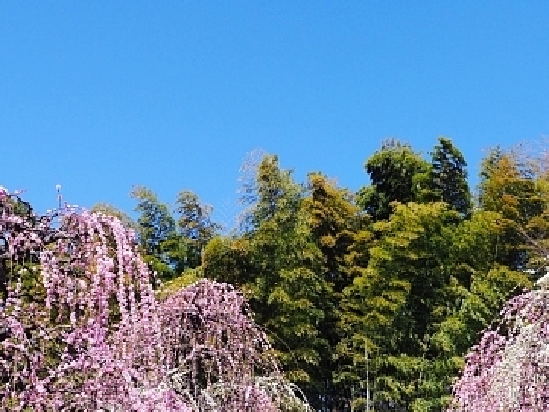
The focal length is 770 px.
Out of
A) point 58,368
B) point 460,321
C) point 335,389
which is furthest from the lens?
point 335,389

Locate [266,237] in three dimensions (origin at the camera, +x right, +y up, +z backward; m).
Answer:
(-0.17, -0.79, -18.99)

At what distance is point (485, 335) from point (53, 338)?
4938mm

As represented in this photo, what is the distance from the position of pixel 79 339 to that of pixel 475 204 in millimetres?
21893

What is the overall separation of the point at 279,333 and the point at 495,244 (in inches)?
242

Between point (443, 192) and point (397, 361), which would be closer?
point (397, 361)

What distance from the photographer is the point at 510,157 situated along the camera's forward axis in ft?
73.1

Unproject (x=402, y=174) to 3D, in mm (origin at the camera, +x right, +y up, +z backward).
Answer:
(4058, 1007, -24356)

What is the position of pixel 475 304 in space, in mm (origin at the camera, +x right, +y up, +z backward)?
(4783, -2358, -18039)

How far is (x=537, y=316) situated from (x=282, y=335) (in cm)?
1519

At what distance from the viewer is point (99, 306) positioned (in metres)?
4.74

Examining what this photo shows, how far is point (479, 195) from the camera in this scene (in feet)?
80.4

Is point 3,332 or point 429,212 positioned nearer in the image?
point 3,332

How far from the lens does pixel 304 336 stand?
19.6m

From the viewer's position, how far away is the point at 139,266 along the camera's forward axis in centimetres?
509

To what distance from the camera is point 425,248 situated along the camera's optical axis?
2036 cm

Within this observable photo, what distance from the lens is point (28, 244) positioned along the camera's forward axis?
197 inches

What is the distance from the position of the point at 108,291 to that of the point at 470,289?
16.1 meters

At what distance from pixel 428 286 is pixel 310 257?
358 centimetres

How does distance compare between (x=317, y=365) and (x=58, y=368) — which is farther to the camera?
(x=317, y=365)

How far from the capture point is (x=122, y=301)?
4.65 meters

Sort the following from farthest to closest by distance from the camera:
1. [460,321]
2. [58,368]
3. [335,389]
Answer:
[335,389]
[460,321]
[58,368]

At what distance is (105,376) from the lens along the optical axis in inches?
178
